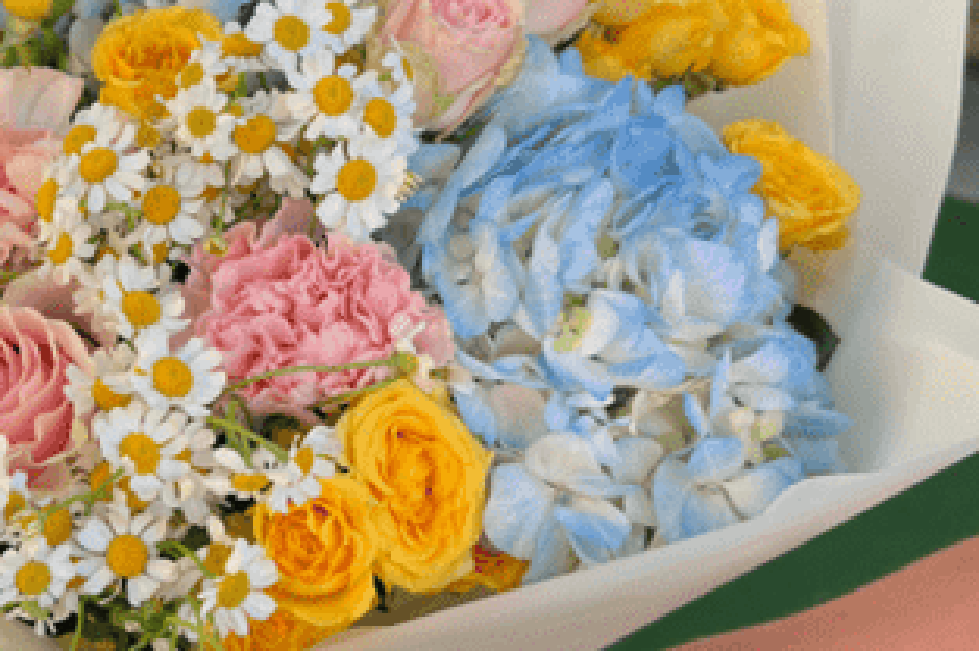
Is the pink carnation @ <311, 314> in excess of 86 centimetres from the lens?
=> no
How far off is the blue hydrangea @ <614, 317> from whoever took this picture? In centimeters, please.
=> roughly 60.4 centimetres
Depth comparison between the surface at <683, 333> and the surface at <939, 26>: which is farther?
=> the surface at <939, 26>
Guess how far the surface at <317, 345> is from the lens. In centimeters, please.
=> roughly 58.8 centimetres
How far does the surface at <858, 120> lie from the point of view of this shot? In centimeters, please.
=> roughly 73.6 centimetres
